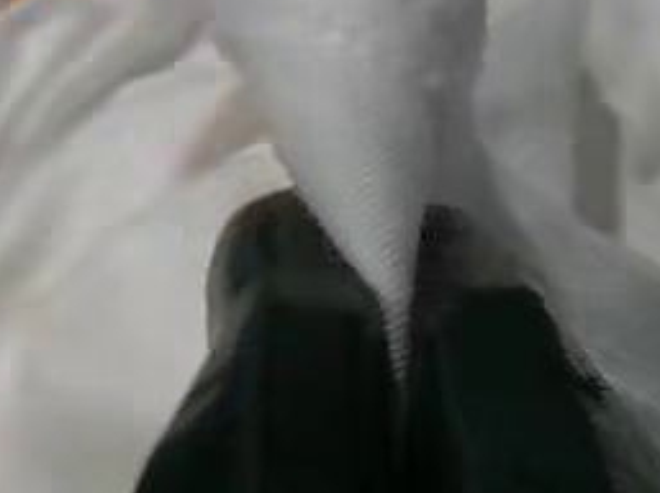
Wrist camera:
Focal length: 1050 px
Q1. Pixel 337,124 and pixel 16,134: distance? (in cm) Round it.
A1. 14 centimeters.

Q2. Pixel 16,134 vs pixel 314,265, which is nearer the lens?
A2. Pixel 314,265.

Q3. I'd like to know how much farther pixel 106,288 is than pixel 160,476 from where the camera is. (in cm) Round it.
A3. 11 centimeters.

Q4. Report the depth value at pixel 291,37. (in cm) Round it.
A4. 8 centimeters.

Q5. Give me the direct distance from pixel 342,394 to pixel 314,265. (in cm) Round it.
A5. 1 centimeter.

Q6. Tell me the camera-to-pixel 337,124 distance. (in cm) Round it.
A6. 8 centimeters.

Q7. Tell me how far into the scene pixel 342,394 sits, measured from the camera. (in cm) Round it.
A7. 7 centimeters.

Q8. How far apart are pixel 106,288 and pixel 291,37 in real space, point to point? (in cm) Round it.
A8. 10 centimeters.

